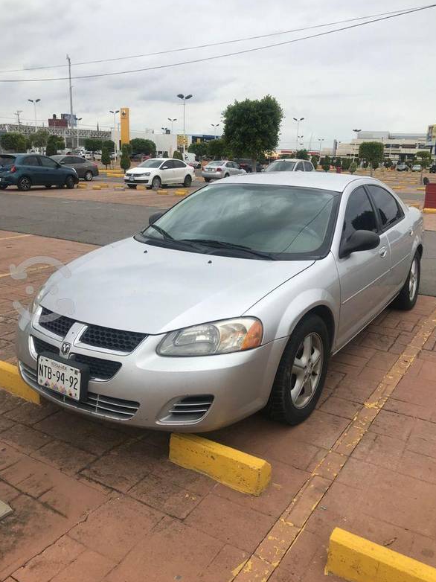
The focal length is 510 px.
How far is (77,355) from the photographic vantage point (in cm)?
275

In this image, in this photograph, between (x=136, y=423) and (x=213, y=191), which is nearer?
(x=136, y=423)

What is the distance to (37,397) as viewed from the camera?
3478 mm

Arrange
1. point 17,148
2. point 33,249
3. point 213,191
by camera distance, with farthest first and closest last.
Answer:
point 17,148 > point 33,249 > point 213,191

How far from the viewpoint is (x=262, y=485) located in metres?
2.63

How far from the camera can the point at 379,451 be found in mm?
3040

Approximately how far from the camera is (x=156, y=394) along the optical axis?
2.59 metres

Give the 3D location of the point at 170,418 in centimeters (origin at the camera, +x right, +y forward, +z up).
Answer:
(-25, 267, -67)

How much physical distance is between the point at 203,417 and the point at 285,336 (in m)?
0.65

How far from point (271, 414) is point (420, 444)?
0.93 m

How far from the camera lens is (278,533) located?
237cm

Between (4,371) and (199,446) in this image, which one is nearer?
(199,446)

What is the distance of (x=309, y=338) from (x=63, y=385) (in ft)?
4.94

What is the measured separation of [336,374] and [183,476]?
5.77 feet

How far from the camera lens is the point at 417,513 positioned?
2515mm

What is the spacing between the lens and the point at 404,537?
7.73 ft

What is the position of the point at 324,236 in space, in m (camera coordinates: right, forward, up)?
(0.77, 3.66, 0.39)

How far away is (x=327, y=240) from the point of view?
363 cm

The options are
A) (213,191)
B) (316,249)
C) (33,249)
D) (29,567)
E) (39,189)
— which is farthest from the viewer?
(39,189)

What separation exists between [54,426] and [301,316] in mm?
1722

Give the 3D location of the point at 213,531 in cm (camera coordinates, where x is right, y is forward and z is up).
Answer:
(-2, 237, -112)

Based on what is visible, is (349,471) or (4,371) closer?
(349,471)

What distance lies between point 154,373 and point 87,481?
2.34ft
